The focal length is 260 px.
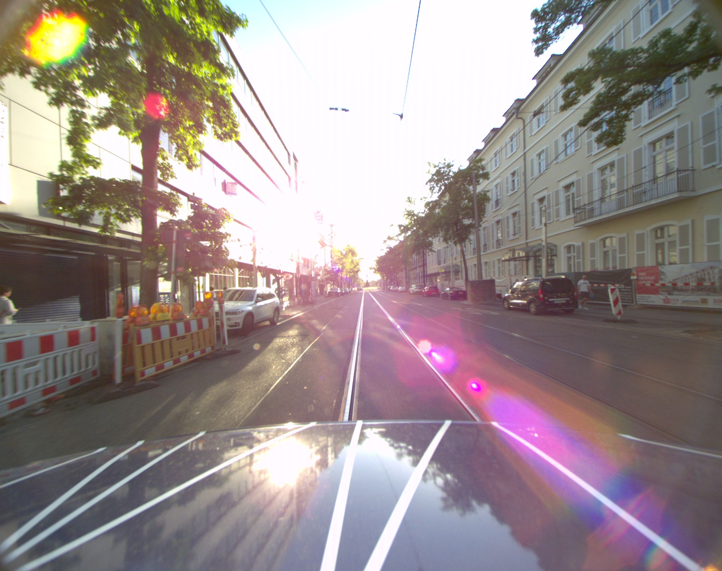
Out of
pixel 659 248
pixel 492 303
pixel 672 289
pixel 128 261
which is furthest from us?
pixel 492 303

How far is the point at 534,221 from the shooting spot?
69.2ft

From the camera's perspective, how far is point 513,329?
901cm

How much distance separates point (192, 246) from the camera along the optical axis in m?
6.17

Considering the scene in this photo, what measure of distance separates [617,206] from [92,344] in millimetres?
21448

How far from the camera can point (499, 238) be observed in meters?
27.0

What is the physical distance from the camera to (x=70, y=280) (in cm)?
861

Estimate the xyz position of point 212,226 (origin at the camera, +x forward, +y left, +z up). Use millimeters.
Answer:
(7200, 4069, 1594)

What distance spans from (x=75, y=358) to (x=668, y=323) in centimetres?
1629

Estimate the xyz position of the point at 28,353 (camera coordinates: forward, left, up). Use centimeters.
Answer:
(361, 460, -95)

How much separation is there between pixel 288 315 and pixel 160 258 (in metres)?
11.3

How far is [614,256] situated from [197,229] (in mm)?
20046

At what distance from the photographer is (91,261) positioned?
9.31m

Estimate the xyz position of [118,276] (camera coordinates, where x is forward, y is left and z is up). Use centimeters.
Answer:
(1024, 947, 34)

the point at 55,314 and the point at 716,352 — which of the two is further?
the point at 55,314

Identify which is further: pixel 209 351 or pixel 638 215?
pixel 638 215

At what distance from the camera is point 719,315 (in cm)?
991

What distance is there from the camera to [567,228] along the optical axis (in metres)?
17.7

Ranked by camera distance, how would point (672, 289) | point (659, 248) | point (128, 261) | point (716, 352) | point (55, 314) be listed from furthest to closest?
point (659, 248)
point (672, 289)
point (128, 261)
point (55, 314)
point (716, 352)

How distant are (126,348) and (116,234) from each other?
4.15 meters

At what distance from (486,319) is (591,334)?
13.0ft

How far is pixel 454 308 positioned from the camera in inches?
680

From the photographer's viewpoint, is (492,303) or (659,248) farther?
(492,303)
